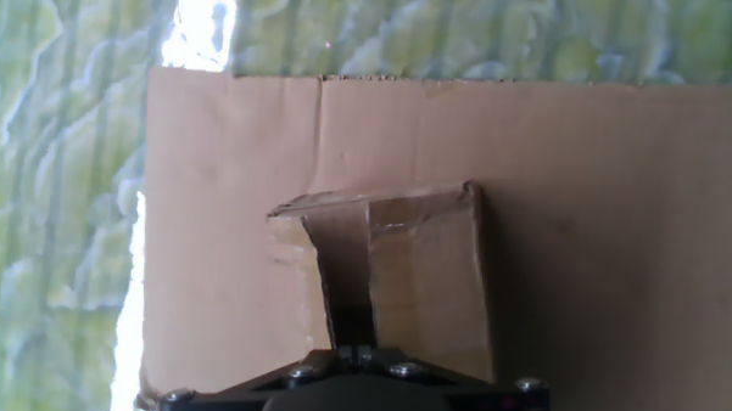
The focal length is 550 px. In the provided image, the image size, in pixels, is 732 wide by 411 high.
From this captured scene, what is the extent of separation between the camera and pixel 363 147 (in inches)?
16.36

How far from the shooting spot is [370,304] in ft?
0.93

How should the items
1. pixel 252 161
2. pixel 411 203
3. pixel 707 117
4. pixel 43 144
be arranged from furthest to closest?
pixel 43 144, pixel 252 161, pixel 707 117, pixel 411 203

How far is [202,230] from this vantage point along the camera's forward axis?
1.462 feet

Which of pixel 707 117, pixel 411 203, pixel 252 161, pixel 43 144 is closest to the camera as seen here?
pixel 411 203

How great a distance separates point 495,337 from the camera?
0.40 m

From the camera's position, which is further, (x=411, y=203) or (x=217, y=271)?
(x=217, y=271)

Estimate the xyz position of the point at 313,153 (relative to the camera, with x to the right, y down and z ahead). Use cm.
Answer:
(-4.0, -4.0, 42.4)

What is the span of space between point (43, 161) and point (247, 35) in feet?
0.71

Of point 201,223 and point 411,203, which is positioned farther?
point 201,223

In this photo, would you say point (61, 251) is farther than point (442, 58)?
Yes

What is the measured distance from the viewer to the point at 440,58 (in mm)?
406

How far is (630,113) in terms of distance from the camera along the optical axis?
37.7cm

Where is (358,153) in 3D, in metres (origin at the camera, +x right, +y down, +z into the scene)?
(-0.006, -0.039, 0.416)

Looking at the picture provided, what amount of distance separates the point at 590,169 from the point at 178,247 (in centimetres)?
32.2

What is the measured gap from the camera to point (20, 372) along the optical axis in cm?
49.9

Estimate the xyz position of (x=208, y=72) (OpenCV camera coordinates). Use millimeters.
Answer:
(-125, -106, 438)

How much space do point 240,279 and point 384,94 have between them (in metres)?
0.18

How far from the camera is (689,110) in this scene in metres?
0.37

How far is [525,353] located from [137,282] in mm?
319

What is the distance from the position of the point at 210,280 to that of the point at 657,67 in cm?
36.6

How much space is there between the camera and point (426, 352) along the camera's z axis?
0.847 feet

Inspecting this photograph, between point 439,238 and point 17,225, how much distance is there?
41.4 cm
